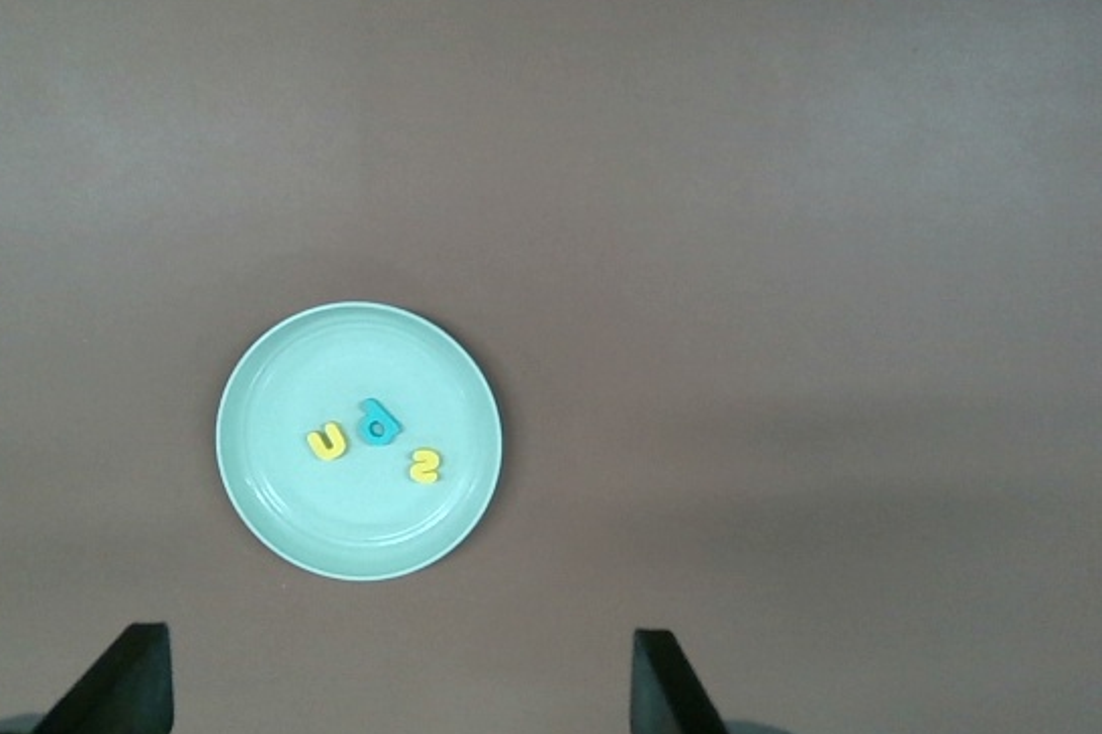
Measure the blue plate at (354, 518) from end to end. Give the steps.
Real size ≈ 19.8 cm
Edges: (217, 440), (500, 440)
Size in pixels = 500 - 217 = 283 px
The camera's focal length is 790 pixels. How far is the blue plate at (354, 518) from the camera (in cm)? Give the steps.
Distance = focal length · real size / size in pixels = 790 · 19.8 / 283 = 55.3 cm
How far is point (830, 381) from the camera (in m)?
0.555
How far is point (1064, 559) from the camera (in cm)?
56.9
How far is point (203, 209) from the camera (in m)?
0.548
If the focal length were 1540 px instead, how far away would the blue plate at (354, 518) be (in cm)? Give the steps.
Distance = focal length · real size / size in pixels = 1540 · 19.8 / 283 = 107.7 cm
